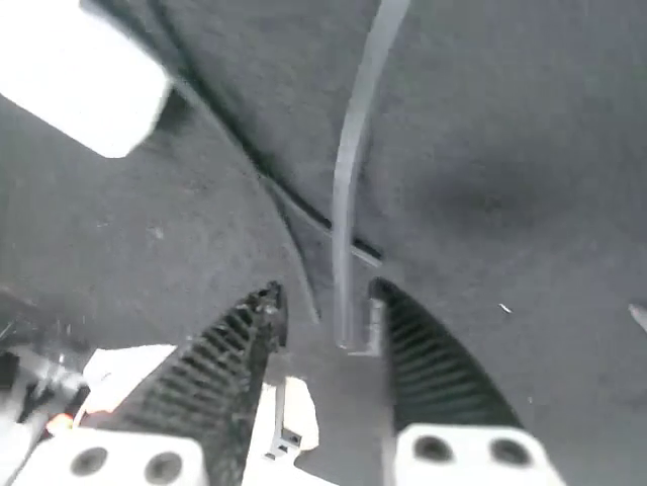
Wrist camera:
[request] What's the camera depth reading for the spot at pixel [64, 162]? No need to be exact. Answer in a sentence.
[reply] The z-distance from the camera to the spot at pixel [64, 162] is 164 mm.
[request] Need the farther of the spot at pixel [430, 122] and the spot at pixel [87, 270] from the camera. Answer in a sentence.
[reply] When the spot at pixel [430, 122] and the spot at pixel [87, 270] are compared by camera distance, the farther is the spot at pixel [87, 270].
[request] What distance is there between the spot at pixel [430, 122] and the spot at pixel [305, 177]? No need to be exact. Answer in a sentence.
[reply] As the crow flies, the spot at pixel [430, 122] to the spot at pixel [305, 177] is 43 mm.
[request] the spot at pixel [41, 219] or the spot at pixel [354, 185] nearer to camera
Answer in a sentence.
[reply] Weighing the spot at pixel [41, 219] against the spot at pixel [354, 185] for camera distance, the nearer is the spot at pixel [354, 185].
[request] distance from the spot at pixel [41, 219] to the spot at pixel [87, 270]? No need to be exact. Answer in a sentence.
[reply] The vector from the spot at pixel [41, 219] to the spot at pixel [87, 270] has a length of 29 mm.
[request] How far would I have to move to get from the spot at pixel [80, 91] to the spot at pixel [64, 162] in a straight line? No need to be exact. Answer in a sentence.
[reply] From the spot at pixel [80, 91] to the spot at pixel [64, 162] it is 46 mm.
